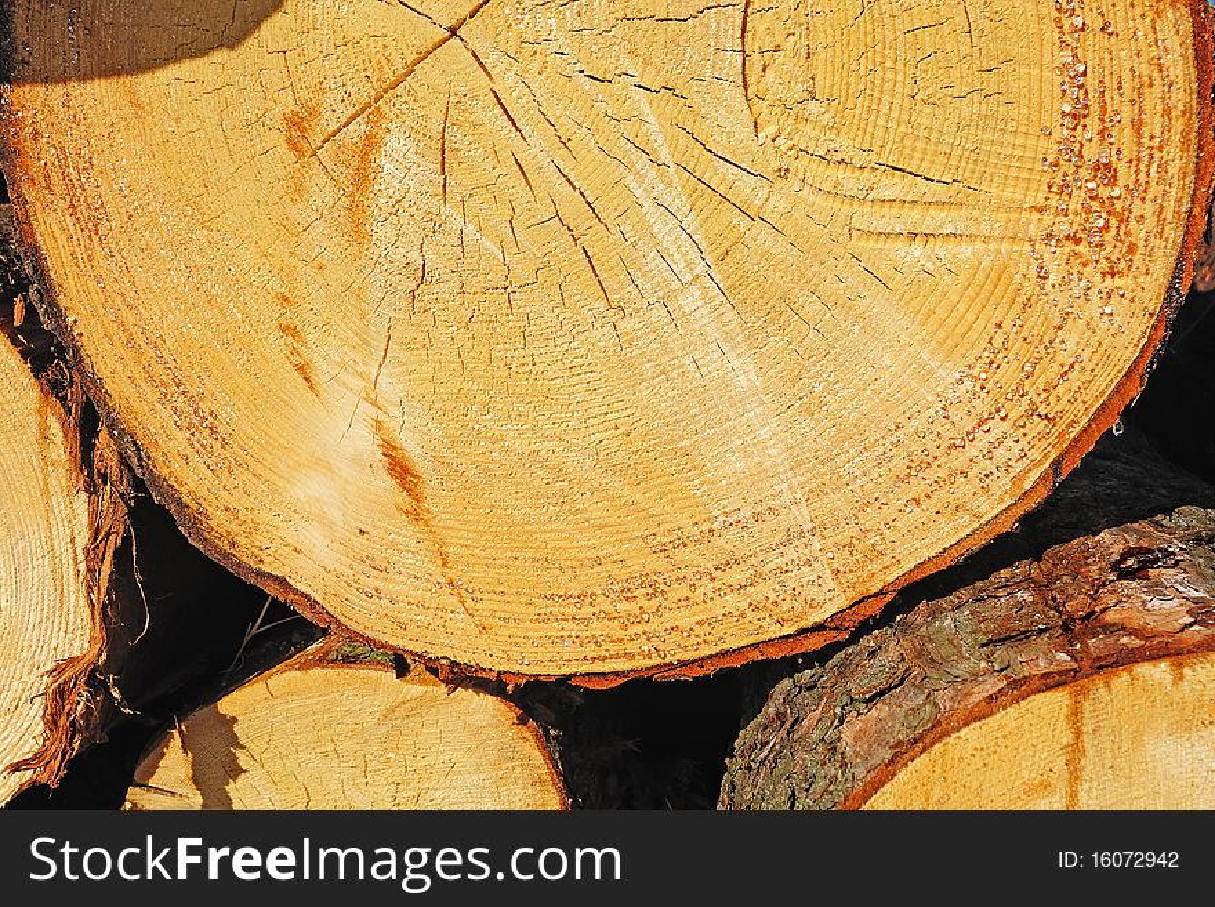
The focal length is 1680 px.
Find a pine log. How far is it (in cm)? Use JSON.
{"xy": [351, 744], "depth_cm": 59.7}
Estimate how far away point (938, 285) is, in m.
0.491
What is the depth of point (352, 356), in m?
0.522
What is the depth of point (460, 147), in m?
0.499
